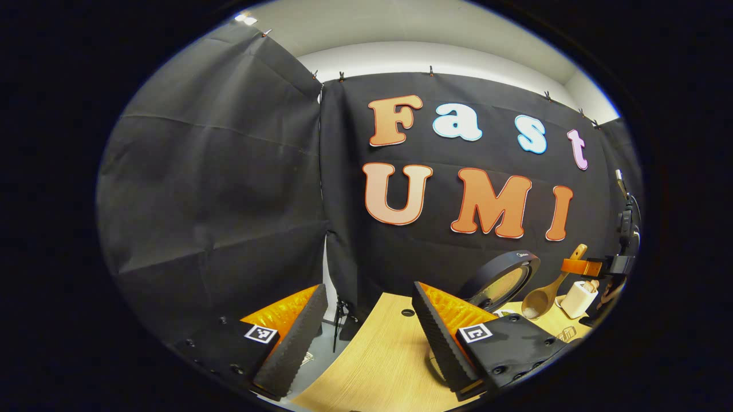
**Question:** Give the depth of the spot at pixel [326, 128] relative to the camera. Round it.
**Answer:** It's 0.91 metres away.

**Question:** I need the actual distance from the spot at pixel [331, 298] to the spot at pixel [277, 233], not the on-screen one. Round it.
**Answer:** 0.70 metres

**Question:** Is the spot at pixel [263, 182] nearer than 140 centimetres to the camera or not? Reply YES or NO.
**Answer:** YES.

